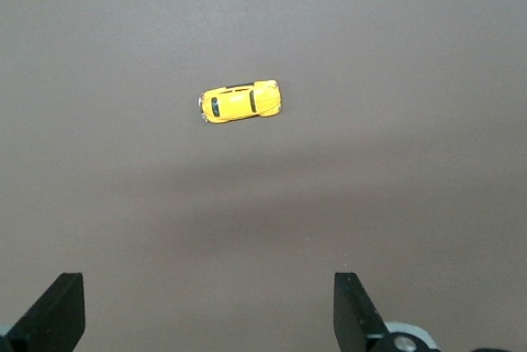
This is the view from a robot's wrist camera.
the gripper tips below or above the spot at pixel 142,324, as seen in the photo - above
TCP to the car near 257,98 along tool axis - 0.405 metres
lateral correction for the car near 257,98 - right
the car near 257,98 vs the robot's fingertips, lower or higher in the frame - higher
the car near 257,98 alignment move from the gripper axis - 0.036 metres right, then 0.054 metres up
